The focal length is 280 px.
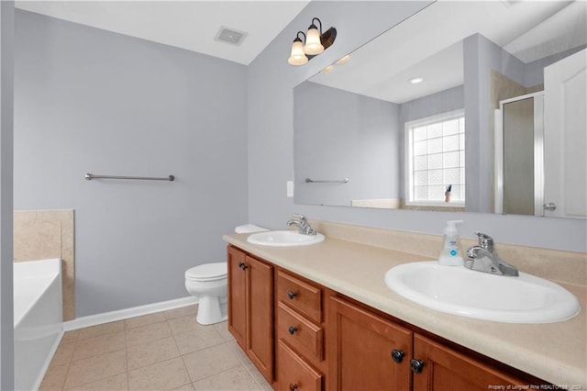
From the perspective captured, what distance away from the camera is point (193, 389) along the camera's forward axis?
1.53 meters

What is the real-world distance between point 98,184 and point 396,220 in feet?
7.52

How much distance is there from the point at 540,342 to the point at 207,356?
72.6 inches

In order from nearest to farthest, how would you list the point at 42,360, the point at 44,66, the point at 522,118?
the point at 522,118
the point at 42,360
the point at 44,66

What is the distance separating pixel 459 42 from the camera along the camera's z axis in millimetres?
1134

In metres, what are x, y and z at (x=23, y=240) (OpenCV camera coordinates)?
(-1.96, 0.33, 2.02)

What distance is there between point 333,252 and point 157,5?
2116 mm

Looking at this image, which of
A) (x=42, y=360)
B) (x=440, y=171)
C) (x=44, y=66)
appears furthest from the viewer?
(x=44, y=66)

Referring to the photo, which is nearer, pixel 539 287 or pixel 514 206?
pixel 539 287

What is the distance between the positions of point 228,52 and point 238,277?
6.94 ft

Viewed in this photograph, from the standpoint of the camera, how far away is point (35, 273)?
202 cm

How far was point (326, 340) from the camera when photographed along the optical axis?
100 centimetres

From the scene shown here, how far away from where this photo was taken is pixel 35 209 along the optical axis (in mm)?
2049

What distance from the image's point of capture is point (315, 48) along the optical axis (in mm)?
1660

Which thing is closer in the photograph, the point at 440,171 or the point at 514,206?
the point at 514,206

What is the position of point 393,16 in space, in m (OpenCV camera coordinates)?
(0.50, -0.89, 1.38)

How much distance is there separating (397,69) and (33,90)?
2.52 m

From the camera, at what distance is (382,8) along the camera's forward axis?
1435mm

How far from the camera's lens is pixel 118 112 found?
2.33m

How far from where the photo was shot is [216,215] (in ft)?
9.11

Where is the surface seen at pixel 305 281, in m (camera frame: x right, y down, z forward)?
(0.05, 0.34, 1.11)

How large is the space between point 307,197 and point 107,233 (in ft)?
5.54

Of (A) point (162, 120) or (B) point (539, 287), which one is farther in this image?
(A) point (162, 120)
